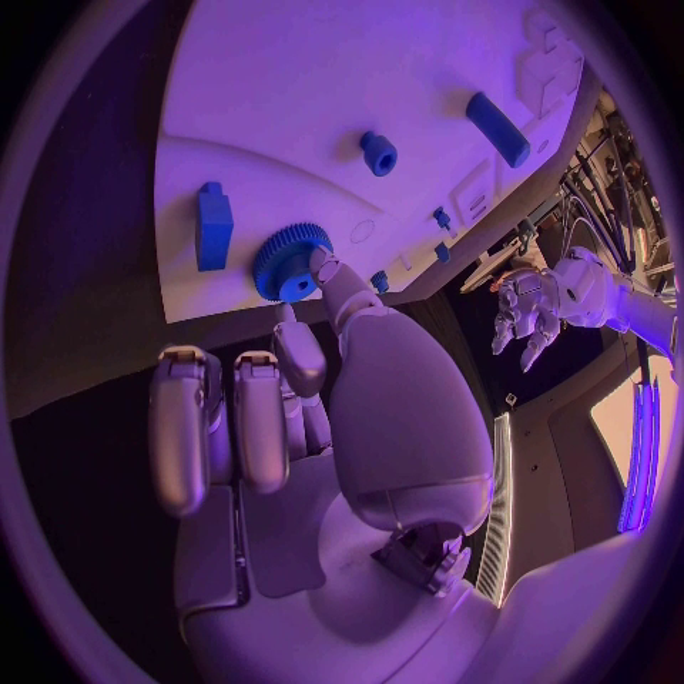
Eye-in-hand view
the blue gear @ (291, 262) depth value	12cm.
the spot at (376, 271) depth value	24cm.
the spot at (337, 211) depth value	12cm.
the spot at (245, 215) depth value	9cm.
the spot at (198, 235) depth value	6cm.
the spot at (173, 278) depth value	9cm.
